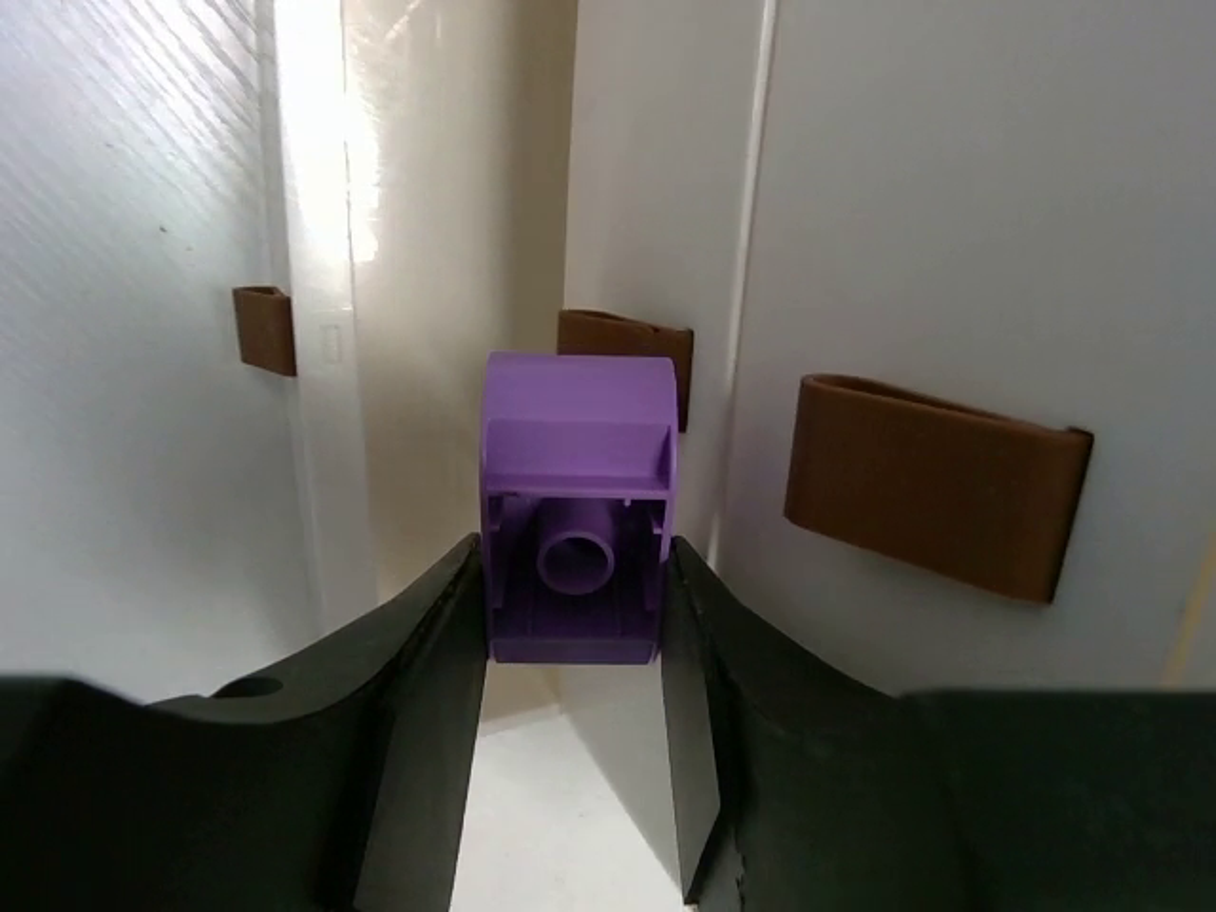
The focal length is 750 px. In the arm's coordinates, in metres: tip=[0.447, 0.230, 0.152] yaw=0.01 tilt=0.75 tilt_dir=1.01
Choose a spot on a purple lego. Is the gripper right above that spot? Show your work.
Purple lego: pixel (576, 428)
Going straight down, the gripper lands at: (577, 550)
Offset right in the picture ≈ -0.009 m
Offset up in the picture ≈ 0.030 m
Picture right, in the arm's axes = (cos(yaw), sin(yaw)) = (cos(0.01), sin(0.01)) = (1.000, 0.010)
Picture up, in the arm's axes = (-sin(yaw), cos(yaw)) = (-0.010, 1.000)
Move = offset right · picture right + offset up · picture up = -0.009 · (1.000, 0.010) + 0.030 · (-0.010, 1.000) = (-0.009, 0.030) m
Target = tip + move = (0.447, 0.230) + (-0.009, 0.030) = (0.438, 0.260) m
Length of the move = √((-0.009)² + 0.030²) = 0.031 m
Lined up (within 0.02 m)? 0.031 ≥ 0.02, so no
